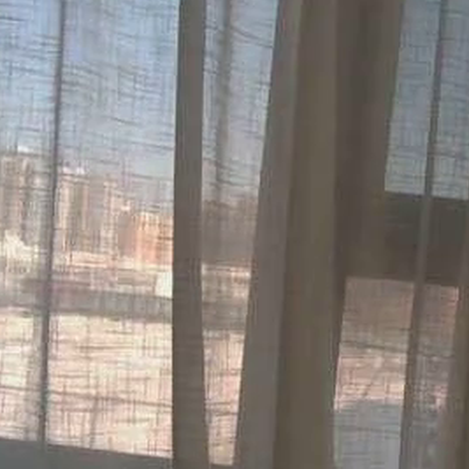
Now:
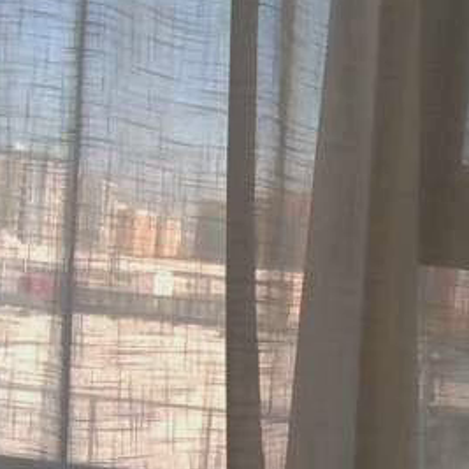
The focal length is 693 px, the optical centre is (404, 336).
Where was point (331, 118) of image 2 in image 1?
[261, 155]
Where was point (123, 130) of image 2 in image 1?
[92, 167]
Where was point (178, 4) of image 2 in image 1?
[138, 61]
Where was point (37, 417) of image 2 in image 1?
[22, 400]
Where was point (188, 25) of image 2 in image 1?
[146, 78]
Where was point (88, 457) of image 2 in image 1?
[62, 433]
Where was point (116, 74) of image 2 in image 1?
[88, 118]
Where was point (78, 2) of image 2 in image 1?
[56, 61]
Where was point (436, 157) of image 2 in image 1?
[346, 187]
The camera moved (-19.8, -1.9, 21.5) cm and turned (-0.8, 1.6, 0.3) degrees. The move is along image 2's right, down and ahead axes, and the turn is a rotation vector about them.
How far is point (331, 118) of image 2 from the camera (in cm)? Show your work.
In image 1: (261, 155)
Lens distortion: small
Without the rotation = (261, 155) rotated by (0.8, -1.6, -0.3) degrees = (239, 144)
Parallax in x = 239 - 331 = -92 px
Pixels from centre = 239 - 404 = -165 px
Depth = (focal length * move right - pixels from centre * move ahead) / parallax = (693 * (-19.8) - (-165) * 21.5) / (-92) = (-13721.4 - (-3547.5)) / (-92) = -10173.9 / (-92) = 110.6 cm
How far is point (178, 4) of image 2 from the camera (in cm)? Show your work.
In image 1: (138, 61)
Lens distortion: small
Without the rotation = (138, 61) rotated by (0.8, -1.6, -0.3) degrees = (112, 48)
Parallax in x = 112 - 178 = -66 px
Pixels from centre = 112 - 404 = -292 px
Depth = (focal length * move right - pixels from centre * move ahead) / parallax = (693 * (-19.8) - (-292) * 21.5) / (-66) = (-13721.4 - (-6278)) / (-66) = -7443.4 / (-66) = 112.8 cm
